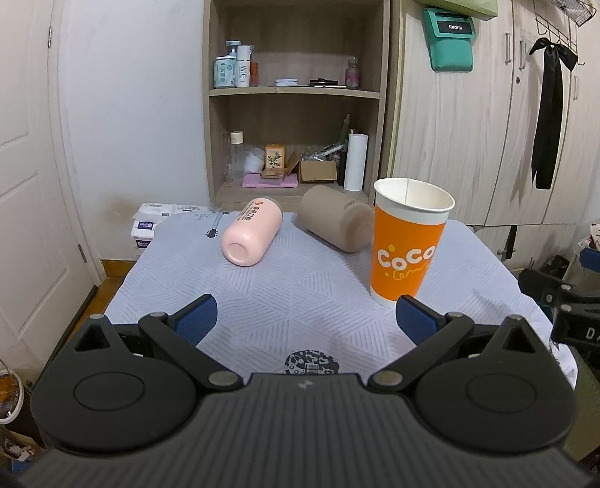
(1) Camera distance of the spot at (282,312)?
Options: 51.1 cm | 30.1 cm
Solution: 30.1 cm
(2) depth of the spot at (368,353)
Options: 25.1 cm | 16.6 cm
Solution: 25.1 cm
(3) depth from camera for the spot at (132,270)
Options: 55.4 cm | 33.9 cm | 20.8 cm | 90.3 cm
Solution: 33.9 cm
